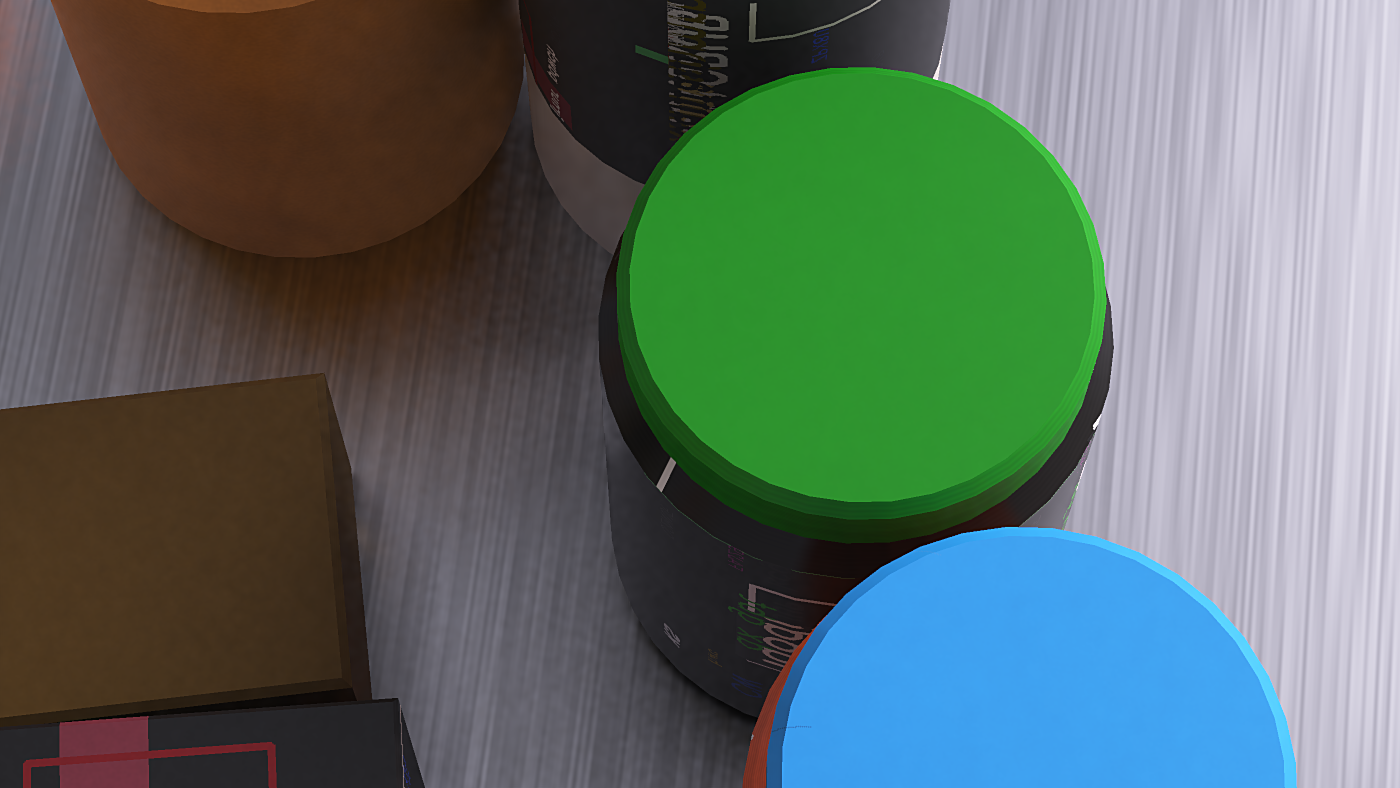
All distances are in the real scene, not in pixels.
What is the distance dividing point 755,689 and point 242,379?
11.6cm

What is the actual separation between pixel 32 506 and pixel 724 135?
0.445 ft

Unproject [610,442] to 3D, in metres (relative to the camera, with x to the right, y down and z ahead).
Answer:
(-0.014, 0.008, 0.535)

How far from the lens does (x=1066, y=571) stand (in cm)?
47.3

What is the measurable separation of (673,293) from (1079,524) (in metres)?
0.135

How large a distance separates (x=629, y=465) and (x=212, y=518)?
3.07 inches

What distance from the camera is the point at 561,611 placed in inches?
23.79

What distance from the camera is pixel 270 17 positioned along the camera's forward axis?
539 millimetres

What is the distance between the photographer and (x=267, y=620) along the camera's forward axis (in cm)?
55.1

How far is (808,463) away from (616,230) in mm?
134

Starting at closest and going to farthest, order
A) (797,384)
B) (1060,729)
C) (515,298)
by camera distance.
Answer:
(1060,729)
(797,384)
(515,298)

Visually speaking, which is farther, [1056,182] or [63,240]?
[63,240]

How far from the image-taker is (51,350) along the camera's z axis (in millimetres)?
622

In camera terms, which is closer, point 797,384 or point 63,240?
point 797,384

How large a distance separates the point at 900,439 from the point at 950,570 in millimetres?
28

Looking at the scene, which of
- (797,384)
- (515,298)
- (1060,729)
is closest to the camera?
(1060,729)

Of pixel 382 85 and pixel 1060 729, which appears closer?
pixel 1060 729

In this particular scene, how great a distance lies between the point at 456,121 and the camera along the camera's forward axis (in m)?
0.606

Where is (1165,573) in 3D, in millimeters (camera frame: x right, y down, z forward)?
(65, 25, 474)

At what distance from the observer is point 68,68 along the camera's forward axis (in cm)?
64.2

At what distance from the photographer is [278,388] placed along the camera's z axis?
565 mm

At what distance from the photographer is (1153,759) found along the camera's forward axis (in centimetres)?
46.4

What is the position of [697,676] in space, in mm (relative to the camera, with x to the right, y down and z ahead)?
(0, 49, 588)
